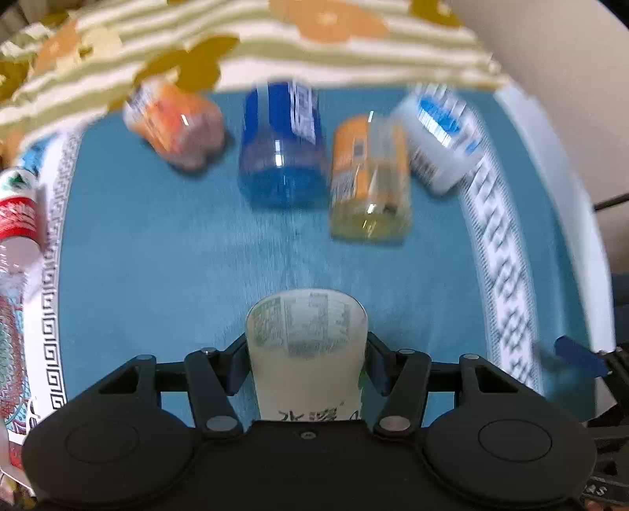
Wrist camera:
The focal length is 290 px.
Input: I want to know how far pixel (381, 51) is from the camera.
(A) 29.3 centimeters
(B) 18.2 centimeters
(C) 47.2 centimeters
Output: (C)
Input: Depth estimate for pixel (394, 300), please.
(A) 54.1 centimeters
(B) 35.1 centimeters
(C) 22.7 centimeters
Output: (C)
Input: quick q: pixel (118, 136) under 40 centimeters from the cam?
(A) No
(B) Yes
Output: (B)
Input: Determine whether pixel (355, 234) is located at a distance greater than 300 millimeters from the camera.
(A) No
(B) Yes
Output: (A)
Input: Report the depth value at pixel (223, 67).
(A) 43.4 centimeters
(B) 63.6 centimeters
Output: (A)
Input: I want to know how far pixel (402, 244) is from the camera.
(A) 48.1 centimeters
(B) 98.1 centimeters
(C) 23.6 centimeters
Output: (C)
